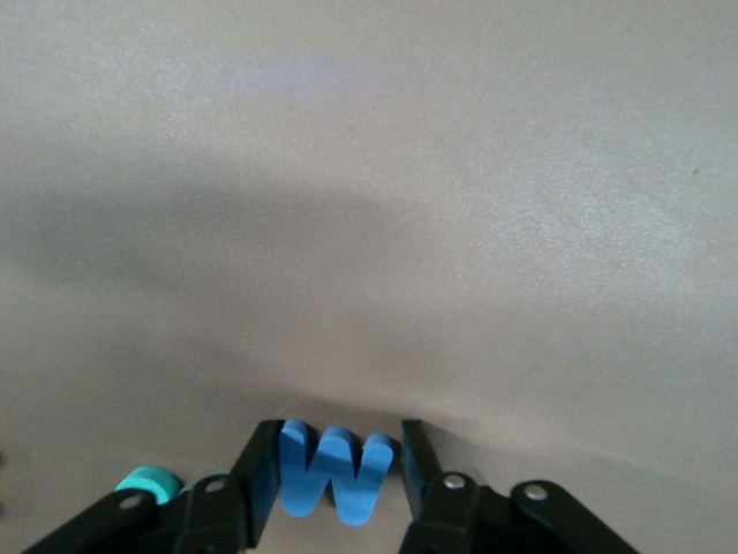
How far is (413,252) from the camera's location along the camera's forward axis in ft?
0.474

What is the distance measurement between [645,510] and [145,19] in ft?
0.762

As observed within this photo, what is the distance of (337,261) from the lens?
146mm

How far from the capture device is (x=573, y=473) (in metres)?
0.154

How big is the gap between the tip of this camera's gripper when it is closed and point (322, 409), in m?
0.020

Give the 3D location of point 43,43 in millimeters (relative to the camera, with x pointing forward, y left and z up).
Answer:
(139, 103, 74)

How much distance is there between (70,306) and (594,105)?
0.599 feet

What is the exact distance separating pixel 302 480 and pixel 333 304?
0.197ft

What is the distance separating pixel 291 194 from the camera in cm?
14.3

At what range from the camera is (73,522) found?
3.93 inches

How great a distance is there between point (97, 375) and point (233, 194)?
8.0cm

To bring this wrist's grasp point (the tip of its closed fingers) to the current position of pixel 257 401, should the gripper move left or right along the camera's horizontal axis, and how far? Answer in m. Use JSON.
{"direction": "left", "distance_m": 0.028}

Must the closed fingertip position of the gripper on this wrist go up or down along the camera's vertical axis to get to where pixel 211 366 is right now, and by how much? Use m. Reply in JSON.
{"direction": "up", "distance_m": 0.030}

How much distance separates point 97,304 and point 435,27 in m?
0.142

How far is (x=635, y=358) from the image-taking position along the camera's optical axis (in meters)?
0.147

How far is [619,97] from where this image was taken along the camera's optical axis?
0.447ft

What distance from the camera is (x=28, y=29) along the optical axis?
0.138 m

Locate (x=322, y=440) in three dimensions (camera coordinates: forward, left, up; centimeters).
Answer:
(14.7, 1.6, -5.3)

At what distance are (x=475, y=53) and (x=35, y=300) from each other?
0.544ft

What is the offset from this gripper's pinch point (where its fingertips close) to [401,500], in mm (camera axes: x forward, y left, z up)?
(-7, -21, -18)

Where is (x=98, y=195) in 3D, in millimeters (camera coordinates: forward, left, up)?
(145, 89, 27)

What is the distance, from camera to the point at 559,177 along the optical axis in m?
0.140
